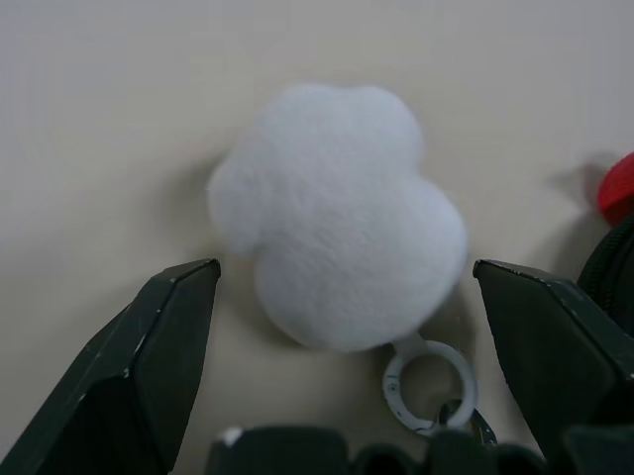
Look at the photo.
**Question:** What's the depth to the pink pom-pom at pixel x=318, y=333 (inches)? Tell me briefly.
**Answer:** The camera can't see the pink pom-pom from here.

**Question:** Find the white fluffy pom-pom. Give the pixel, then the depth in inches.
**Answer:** x=337, y=212, 3.1 in

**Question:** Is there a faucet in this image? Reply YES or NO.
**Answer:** NO.

